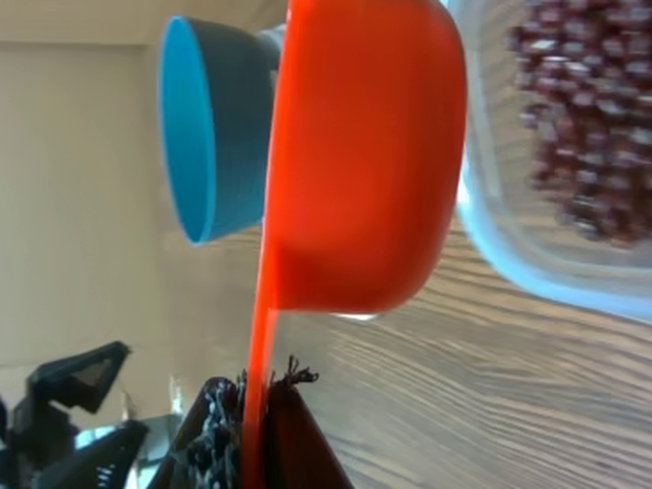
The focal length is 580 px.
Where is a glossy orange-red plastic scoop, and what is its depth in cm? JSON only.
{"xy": [370, 102], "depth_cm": 8.8}
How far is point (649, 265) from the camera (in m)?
0.148
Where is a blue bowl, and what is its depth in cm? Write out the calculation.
Position in the image: (217, 82)
Endpoints: (215, 24), (215, 239)
Apparent size = 239 - 24 = 215 px
Actual size: about 14.3 cm
Depth = focal length * actual size / apparent size = 580 * 14.3 / 215 = 38.6 cm
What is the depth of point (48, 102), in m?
1.118
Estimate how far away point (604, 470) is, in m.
0.230
